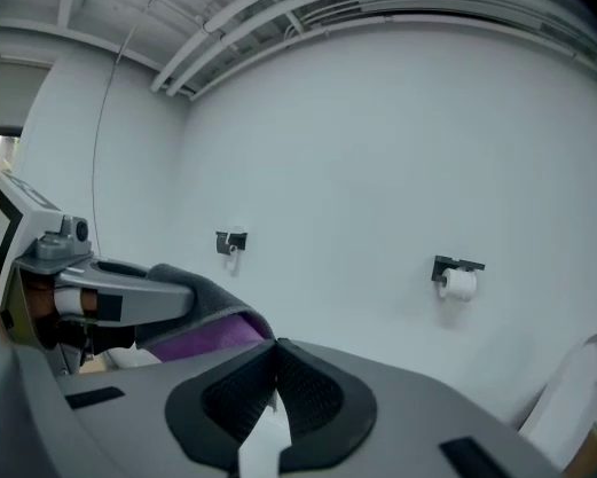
1. Judging by depth only, is the point at column 259, row 227 nearer to the viewer than the cloth @ column 210, row 315? (Y/N)
N
2. Could you tell me how far apart the cloth @ column 210, row 315 and the point at column 124, row 250 really are, in cm?
178.9
3. Do you think the point at column 196, row 326 or the point at column 353, row 327 is closer to the camera?
point at column 196, row 326
4. How far is the point at column 413, row 312 from me, looking through this camera, in cm?
60.1
